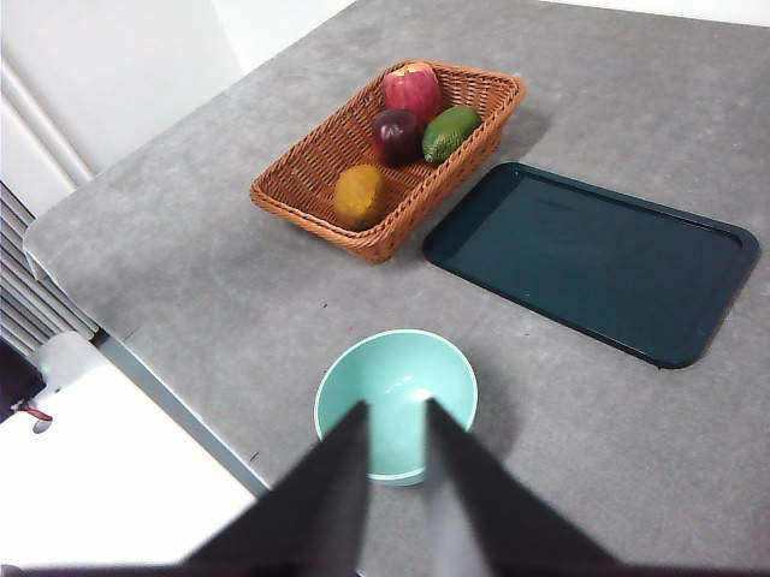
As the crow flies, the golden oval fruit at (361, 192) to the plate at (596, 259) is 9.2 inches.
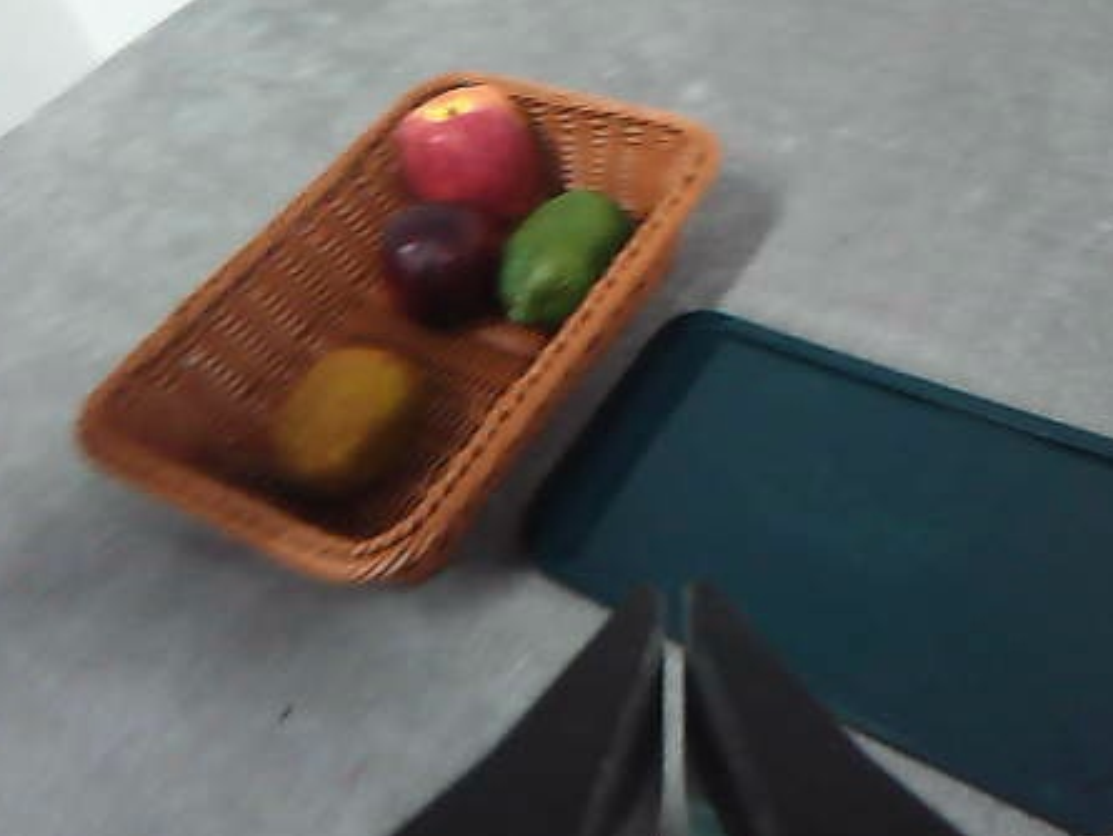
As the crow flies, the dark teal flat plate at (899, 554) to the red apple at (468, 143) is 11.3 inches.
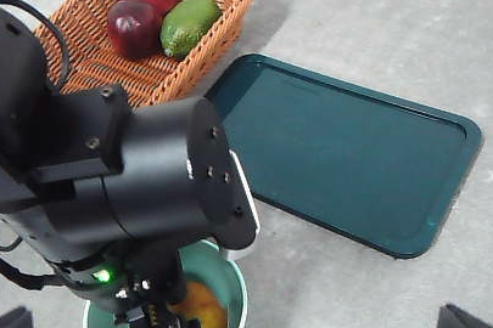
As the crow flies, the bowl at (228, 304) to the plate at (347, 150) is 7.8 inches.
